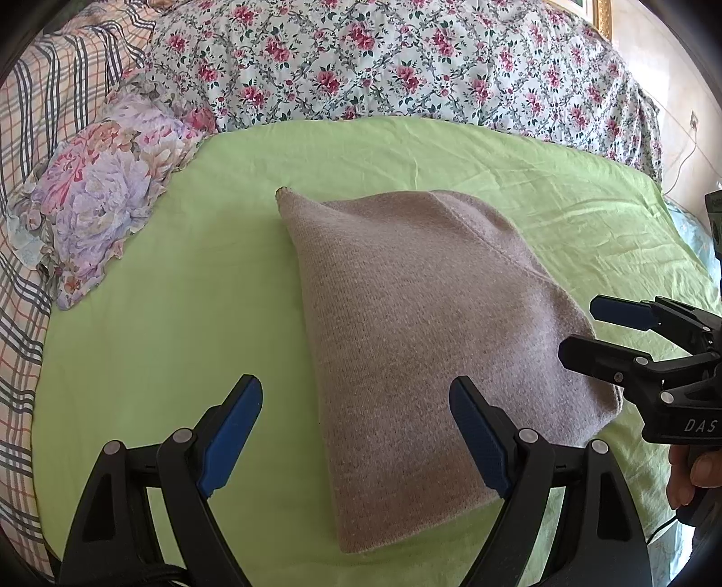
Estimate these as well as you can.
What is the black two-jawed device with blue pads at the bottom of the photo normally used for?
It is normally used for grasping and holding objects.
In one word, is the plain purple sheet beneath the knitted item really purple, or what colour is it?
Green.
Estimate the distance that separates the beige knitted garment near x=420, y=343 and the green sheet near x=158, y=316. [cm]
The distance from the beige knitted garment near x=420, y=343 to the green sheet near x=158, y=316 is 25.7 centimetres.
Looking at this photo, what's the depth of the green sheet near x=158, y=316? [cm]
The camera depth at the green sheet near x=158, y=316 is 23.9 centimetres.
Find the depth of the beige knitted garment near x=420, y=343. [cm]
The camera sees the beige knitted garment near x=420, y=343 at a depth of 15.8 centimetres.
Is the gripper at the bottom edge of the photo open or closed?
The gripper is open.
